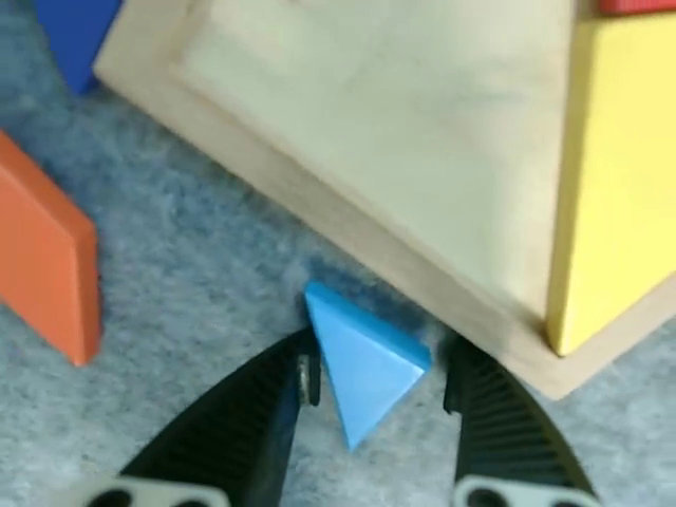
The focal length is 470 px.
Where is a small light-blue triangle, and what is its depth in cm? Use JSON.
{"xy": [363, 370], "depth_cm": 10.6}
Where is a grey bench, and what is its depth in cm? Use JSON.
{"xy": [190, 276], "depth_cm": 10.8}
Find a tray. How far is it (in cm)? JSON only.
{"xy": [316, 201], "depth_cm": 9.1}
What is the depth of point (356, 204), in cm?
9.1
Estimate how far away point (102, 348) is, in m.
0.118
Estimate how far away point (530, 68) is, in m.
0.084
